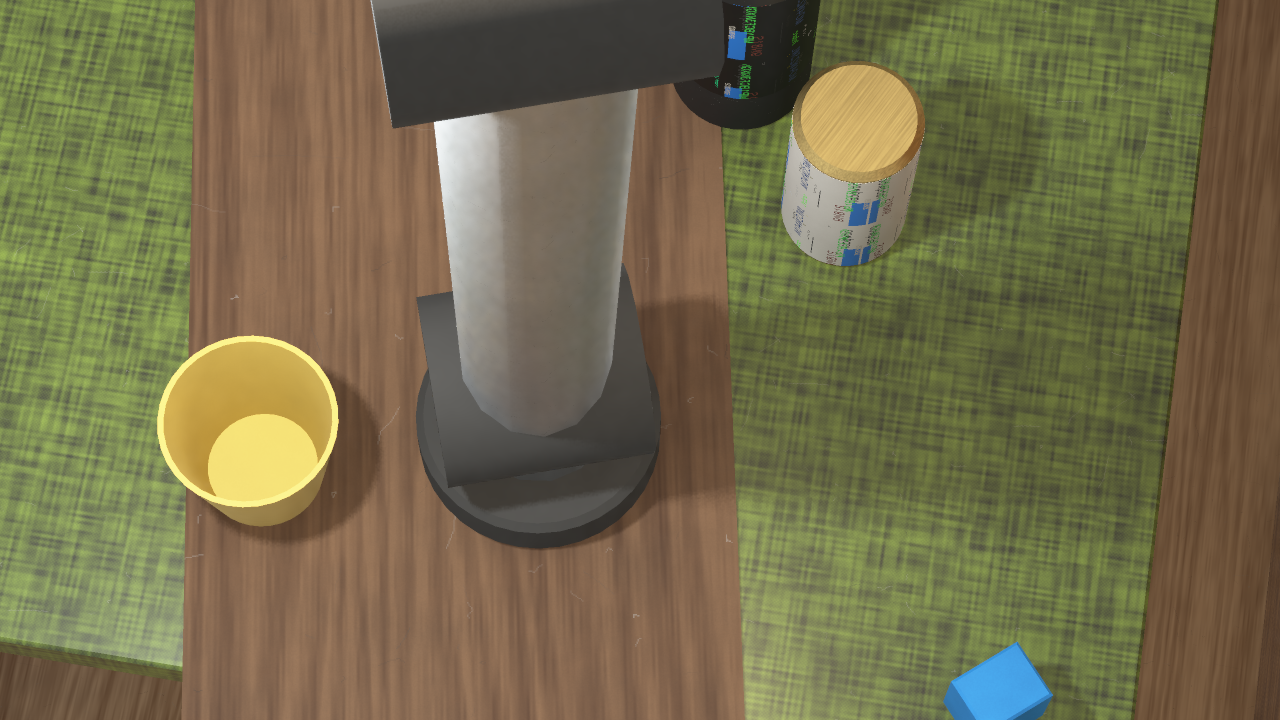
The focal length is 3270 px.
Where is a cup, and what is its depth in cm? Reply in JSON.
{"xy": [250, 428], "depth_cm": 168.7}
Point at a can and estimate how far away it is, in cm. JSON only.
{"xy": [851, 162], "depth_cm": 161.4}
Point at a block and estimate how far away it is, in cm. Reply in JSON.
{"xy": [999, 689], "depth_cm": 160.4}
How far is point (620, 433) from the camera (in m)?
1.574
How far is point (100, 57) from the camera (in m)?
1.764
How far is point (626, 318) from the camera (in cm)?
156.5
